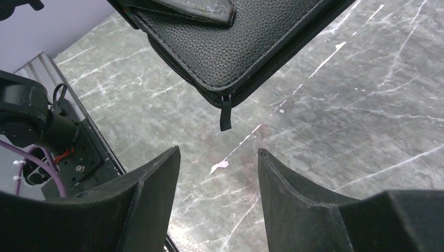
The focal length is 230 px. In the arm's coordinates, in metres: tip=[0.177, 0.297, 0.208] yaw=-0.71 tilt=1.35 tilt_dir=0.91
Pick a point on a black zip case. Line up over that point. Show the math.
Black zip case: pixel (252, 37)
Spot straight below the gripper: (254, 201)
Error right in the image ≈ 0.031 m
Error up in the image ≈ 0.064 m
Image right, in the arm's axes = (cos(yaw), sin(yaw)) = (cos(-0.71), sin(-0.71)) = (0.758, -0.652)
Image up, in the arm's axes = (-sin(yaw), cos(yaw)) = (0.652, 0.758)
Move = error right * image right + error up * image up = 0.031 * (0.758, -0.652) + 0.064 * (0.652, 0.758) = (0.065, 0.028) m
New position = tip + move = (0.177, 0.297) + (0.065, 0.028) = (0.242, 0.325) m
Distance to move = sqrt(0.065^2 + 0.028^2) = 0.071 m
Lined up before the move (within 0.02 m)? 0.071 >= 0.02, so no
